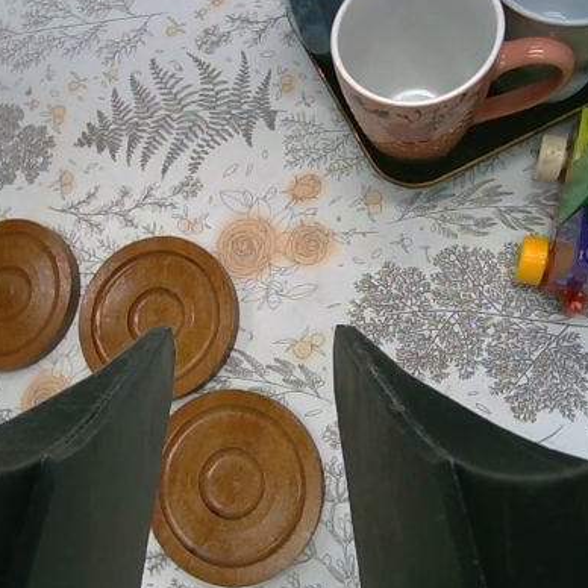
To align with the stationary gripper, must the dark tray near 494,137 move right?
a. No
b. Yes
a
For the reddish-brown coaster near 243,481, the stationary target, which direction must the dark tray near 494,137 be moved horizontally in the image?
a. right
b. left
b
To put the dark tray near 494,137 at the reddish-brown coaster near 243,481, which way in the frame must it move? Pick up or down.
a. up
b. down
b
